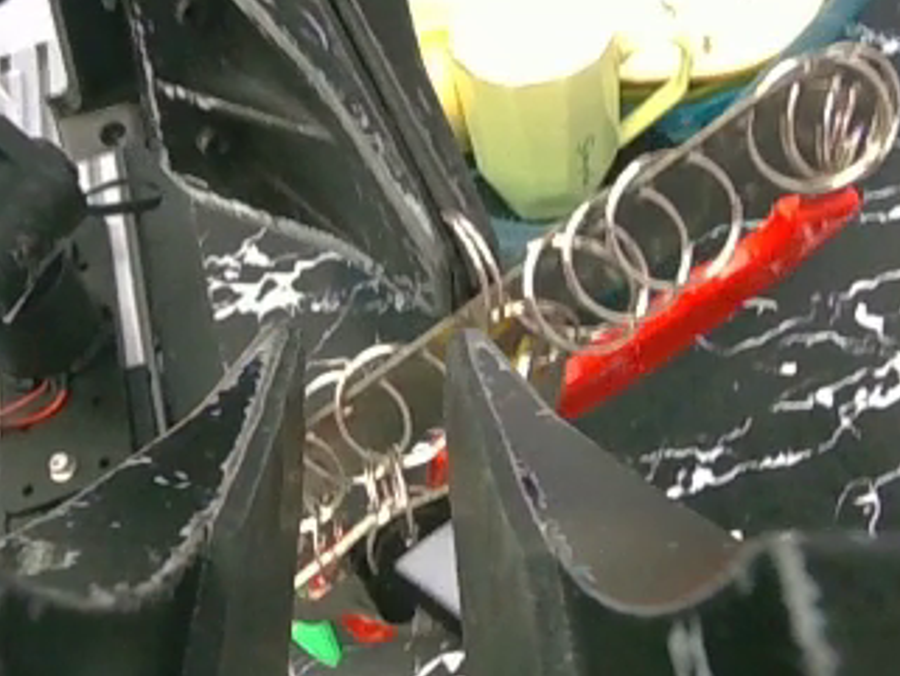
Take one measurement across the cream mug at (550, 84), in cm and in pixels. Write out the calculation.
True span ≈ 10.9 cm
Edge pixels: (465, 4), (619, 148)
Span in the image = √((619 - 465)² + (148 - 4)²) = 211 px
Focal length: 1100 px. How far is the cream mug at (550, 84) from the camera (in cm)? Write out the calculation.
Distance from the camera = focal length · true span / span in the image = 1100 · 10.9 / 211 = 56.8 cm
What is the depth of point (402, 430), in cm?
18.5
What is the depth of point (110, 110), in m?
0.236
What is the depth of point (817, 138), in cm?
18.8
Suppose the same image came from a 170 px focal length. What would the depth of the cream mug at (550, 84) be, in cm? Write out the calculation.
Distance from the camera = focal length · true span / span in the image = 170 · 10.9 / 211 = 8.8 cm
